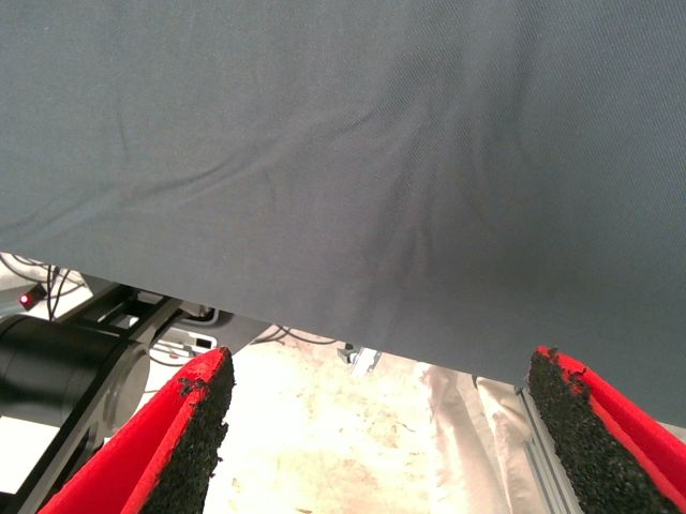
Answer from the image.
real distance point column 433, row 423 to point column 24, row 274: 55.1 inches
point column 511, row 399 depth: 48.3 inches
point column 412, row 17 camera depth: 6.8 inches
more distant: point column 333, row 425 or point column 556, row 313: Point column 333, row 425
